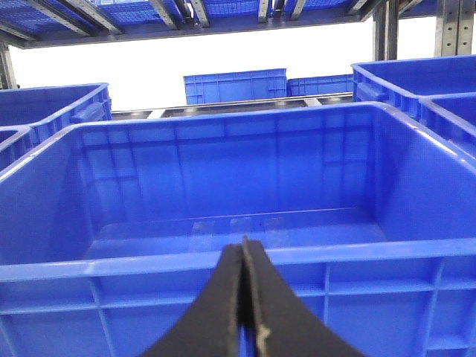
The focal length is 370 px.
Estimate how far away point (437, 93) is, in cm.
82.7
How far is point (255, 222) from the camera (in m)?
0.539
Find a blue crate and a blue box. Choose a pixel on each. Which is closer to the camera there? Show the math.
Blue crate: pixel (266, 83), depth ~ 156.1 cm
Blue box: pixel (402, 78), depth ~ 81.5 cm
Compare the depths: 81.5 < 156.1
Closer to the camera: blue box
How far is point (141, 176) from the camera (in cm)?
53.0
